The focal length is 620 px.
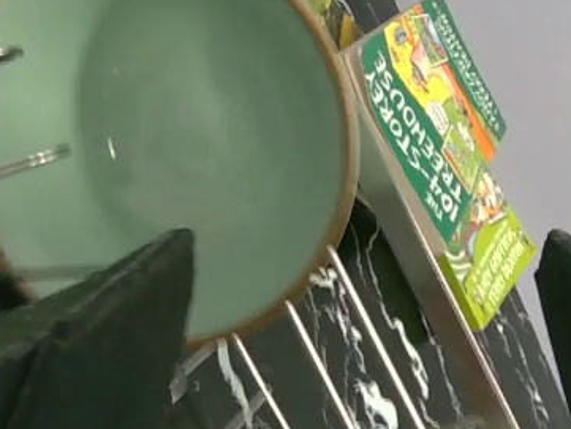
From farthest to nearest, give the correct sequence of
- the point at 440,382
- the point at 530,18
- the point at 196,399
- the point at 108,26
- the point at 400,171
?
the point at 530,18 > the point at 440,382 > the point at 400,171 > the point at 196,399 > the point at 108,26

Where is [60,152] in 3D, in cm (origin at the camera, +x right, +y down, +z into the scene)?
(-6.3, -1.8, 18.4)

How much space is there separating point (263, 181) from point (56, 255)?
0.06 meters

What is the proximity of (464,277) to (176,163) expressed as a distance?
28.0 centimetres

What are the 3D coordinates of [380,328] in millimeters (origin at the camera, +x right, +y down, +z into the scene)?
(59, 70, 384)

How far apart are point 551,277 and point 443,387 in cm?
30.2

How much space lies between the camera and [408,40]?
15.90 inches

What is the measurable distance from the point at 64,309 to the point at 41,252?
0.286ft

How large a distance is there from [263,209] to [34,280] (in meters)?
0.07

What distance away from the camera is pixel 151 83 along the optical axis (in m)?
0.18

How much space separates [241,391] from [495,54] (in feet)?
1.40

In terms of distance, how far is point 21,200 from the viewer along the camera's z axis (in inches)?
7.14

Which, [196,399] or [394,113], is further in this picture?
[394,113]

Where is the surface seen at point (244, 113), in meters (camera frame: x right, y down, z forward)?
(-0.011, -0.029, 0.178)

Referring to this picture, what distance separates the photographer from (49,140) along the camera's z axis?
18.3cm

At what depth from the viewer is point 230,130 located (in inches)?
7.12

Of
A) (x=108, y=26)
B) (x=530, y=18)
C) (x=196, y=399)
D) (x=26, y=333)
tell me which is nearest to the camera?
(x=26, y=333)

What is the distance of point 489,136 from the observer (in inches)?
18.38

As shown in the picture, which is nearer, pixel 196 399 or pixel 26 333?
pixel 26 333

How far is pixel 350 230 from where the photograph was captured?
1.293 ft

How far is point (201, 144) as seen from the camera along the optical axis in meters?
0.18

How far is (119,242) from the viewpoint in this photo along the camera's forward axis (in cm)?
18.6

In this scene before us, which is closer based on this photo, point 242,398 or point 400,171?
point 242,398
